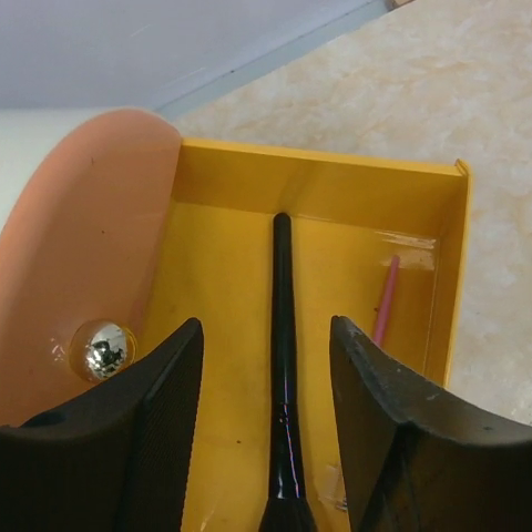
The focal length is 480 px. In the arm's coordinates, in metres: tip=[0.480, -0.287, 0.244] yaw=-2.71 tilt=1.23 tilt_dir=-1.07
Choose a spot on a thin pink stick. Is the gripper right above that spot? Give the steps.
Thin pink stick: at (394, 266)
Where the gripper would land: (309, 377)
Offset right in the image ≈ 0.049 m
Offset up in the image ≈ 0.058 m
Image right, in the arm's axes = (cos(yaw), sin(yaw)) = (cos(-2.71), sin(-2.71)) = (-0.908, -0.418)
Image up, in the arm's axes = (-sin(yaw), cos(yaw)) = (0.418, -0.908)
Move = offset right × image right + offset up × image up = 0.049 × (-0.908, -0.418) + 0.058 × (0.418, -0.908) = (-0.020, -0.073) m
New position = tip + move = (0.480, -0.287) + (-0.020, -0.073) = (0.460, -0.360) m
Length of the move = √((-0.020)² + (-0.073)²) = 0.076 m
Lined up (within 0.02 m)? 0.076 ≥ 0.02, so no
